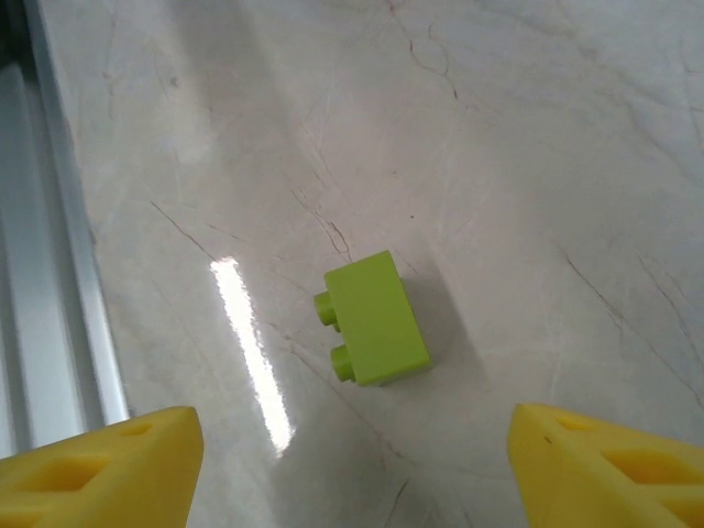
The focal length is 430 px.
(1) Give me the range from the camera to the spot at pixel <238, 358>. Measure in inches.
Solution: It's about 5.9 in away.
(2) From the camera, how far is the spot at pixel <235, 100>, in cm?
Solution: It's 17.9 cm away.
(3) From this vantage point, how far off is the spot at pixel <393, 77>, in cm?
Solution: Its depth is about 16.7 cm.
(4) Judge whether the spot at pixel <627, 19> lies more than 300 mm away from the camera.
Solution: no
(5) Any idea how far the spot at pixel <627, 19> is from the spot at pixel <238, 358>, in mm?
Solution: Looks like 183 mm.
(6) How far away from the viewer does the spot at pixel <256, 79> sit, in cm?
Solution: Estimated at 18.0 cm.
